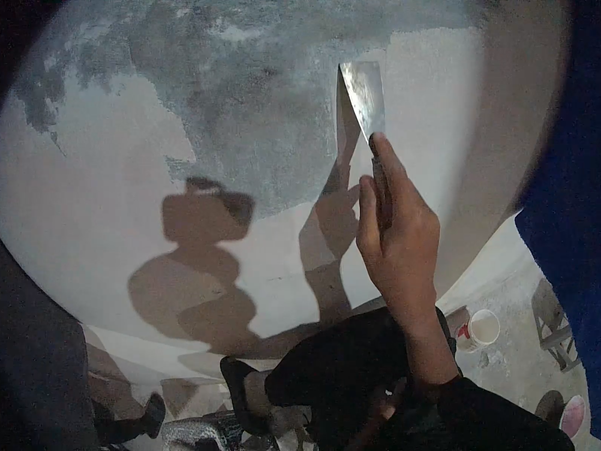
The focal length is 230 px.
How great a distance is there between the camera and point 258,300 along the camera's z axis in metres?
0.392

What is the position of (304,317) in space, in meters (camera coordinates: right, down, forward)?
(0.006, 0.200, 0.479)

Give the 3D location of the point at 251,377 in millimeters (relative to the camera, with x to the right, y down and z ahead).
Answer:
(-130, 357, 459)

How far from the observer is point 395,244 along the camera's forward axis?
163 millimetres

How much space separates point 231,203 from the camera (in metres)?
0.243

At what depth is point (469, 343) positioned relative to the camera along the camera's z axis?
2.500 ft

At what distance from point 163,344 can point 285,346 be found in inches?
13.01

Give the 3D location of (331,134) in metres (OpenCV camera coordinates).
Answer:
(0.028, -0.089, 0.212)

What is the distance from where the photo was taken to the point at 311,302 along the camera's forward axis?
0.438 meters

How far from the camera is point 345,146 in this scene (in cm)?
22.6

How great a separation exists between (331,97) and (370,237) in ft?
0.424

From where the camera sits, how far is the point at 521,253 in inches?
33.40

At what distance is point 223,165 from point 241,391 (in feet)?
1.722

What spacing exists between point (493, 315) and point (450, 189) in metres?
0.912

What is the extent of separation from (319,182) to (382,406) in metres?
0.455

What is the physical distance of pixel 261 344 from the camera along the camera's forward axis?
53.4cm

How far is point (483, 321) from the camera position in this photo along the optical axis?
30.14 inches

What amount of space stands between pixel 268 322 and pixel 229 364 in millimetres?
238
